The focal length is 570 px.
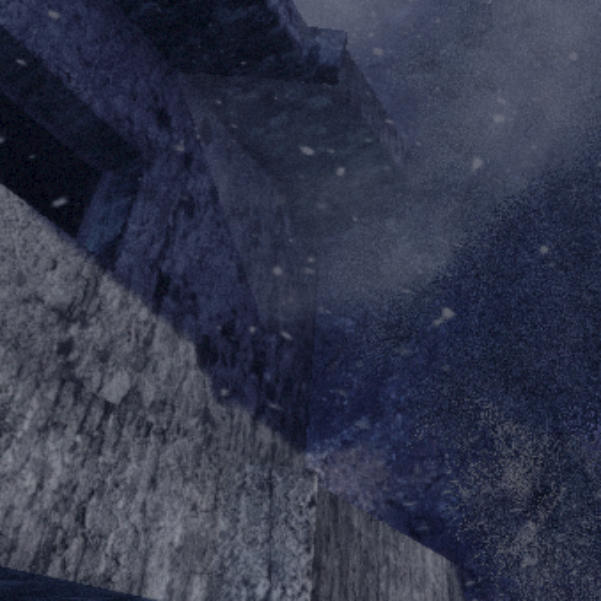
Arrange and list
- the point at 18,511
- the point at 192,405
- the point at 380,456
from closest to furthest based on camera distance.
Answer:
the point at 18,511 < the point at 192,405 < the point at 380,456

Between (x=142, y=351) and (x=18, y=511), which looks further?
(x=142, y=351)

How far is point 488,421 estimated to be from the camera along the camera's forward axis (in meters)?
4.71

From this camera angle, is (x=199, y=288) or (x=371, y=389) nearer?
(x=199, y=288)

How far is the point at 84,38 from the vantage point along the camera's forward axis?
4.27 m

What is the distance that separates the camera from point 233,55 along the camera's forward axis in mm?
5022

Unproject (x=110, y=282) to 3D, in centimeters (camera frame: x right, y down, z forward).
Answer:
(-131, -15, 400)

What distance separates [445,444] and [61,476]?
11.5 ft

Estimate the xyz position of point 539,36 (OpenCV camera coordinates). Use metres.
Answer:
(2.91, -3.22, 6.43)

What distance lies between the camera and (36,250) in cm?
355

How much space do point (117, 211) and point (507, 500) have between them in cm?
357

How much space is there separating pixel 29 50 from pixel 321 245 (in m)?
4.03

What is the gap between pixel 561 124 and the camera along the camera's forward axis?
18.7 feet

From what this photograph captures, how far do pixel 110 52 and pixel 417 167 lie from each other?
342 cm

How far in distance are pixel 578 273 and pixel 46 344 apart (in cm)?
401

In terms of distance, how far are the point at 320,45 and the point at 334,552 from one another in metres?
4.26

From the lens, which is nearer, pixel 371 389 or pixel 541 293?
pixel 541 293

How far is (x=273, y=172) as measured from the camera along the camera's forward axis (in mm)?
6227

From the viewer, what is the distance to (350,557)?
3.16 meters

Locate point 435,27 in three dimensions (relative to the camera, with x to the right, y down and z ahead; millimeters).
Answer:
(2105, -4276, 8286)

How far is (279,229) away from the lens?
6.23 metres

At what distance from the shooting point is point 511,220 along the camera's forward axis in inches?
207

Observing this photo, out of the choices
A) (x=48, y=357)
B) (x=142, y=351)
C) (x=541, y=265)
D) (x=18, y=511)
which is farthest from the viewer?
(x=541, y=265)
